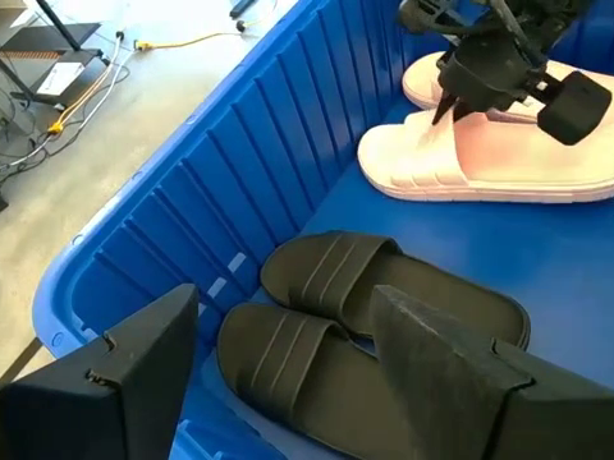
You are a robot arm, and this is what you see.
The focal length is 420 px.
Relative to the jaws, the side-to-side position of the pink slide at 476,159 is 214 mm right.
The gripper's remaining advance to be level with the pink slide at 476,159 is 311 mm.
